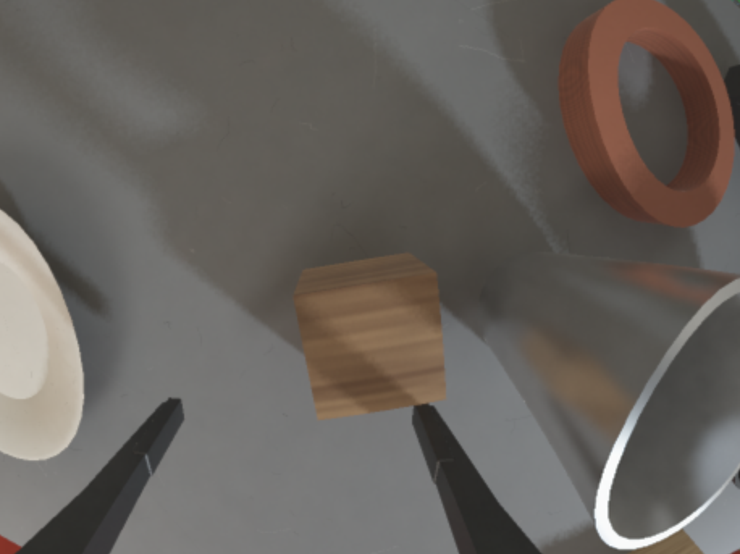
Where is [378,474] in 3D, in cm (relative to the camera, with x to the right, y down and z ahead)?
(0.6, 9.6, 17.8)

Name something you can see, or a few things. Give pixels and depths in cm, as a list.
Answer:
- cup [611, 364]: 6.9 cm
- block [370, 335]: 11.8 cm

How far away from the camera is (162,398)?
0.160 meters

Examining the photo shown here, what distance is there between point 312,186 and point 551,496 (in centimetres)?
21.6

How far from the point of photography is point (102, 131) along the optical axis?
0.440 feet

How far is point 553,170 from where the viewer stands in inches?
6.16

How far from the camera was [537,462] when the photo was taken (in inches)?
7.36

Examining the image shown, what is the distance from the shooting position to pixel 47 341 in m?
0.145

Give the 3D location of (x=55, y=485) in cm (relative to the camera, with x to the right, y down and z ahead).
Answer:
(-19.2, 13.2, 16.6)

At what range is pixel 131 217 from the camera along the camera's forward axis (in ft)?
0.470

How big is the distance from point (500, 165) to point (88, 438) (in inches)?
9.59

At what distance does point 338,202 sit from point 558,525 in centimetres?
23.8

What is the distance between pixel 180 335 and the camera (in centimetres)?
15.5

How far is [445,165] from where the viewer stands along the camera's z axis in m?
0.152

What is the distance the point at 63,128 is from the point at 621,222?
263 millimetres
